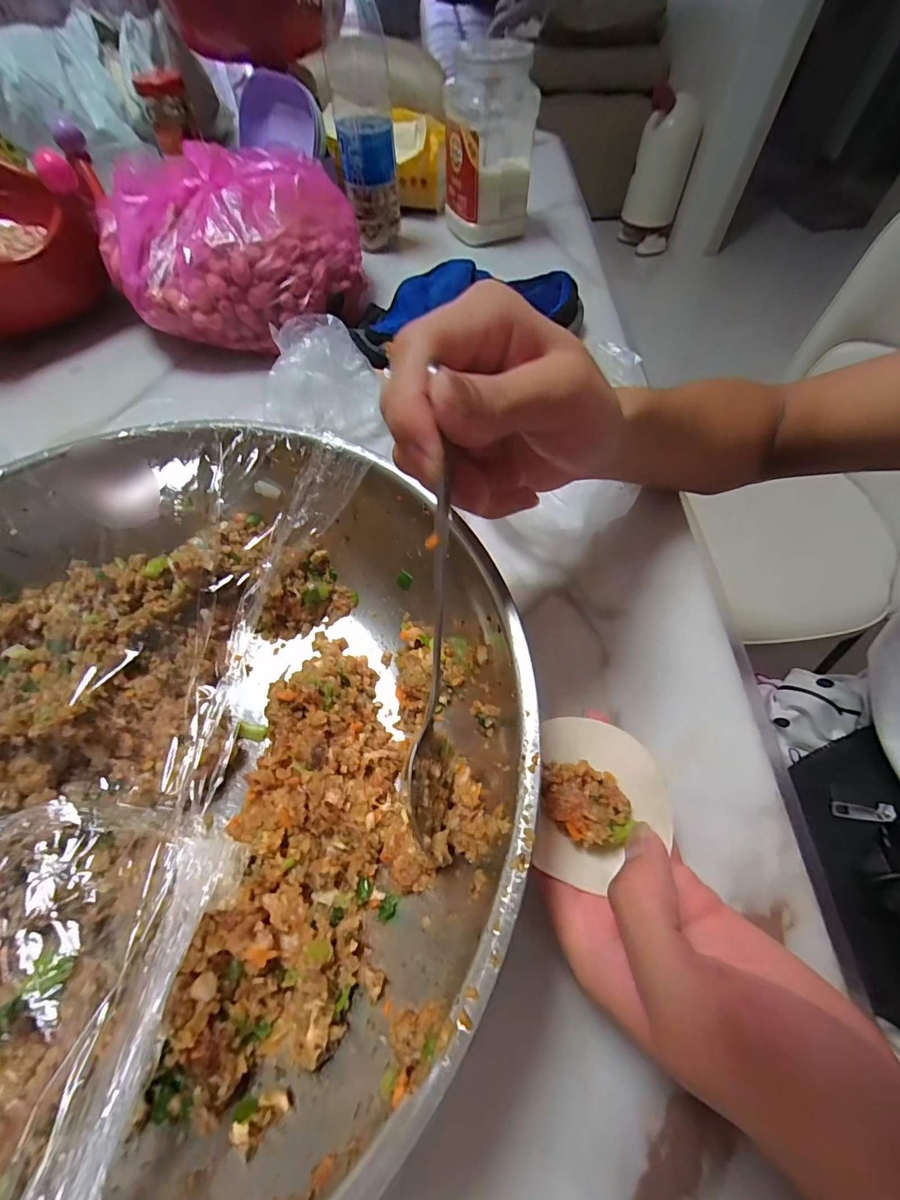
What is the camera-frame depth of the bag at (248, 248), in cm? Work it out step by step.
Opposite edges: (99, 249), (361, 249)
True size across the line of sight ≈ 25.5 cm
Size in pixels = 361 − 99 = 262 px
Focal length ≈ 440 px
Depth = focal length × true size / size in pixels = 440 × 25.5 / 262 = 42.8 cm
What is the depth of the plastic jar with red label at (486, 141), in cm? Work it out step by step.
Opposite edges: (488, 37), (488, 245)
True size across the line of sight ≈ 24.2 cm
Size in pixels = 245 − 37 = 208 px
Depth = focal length × true size / size in pixels = 440 × 24.2 / 208 = 51.2 cm
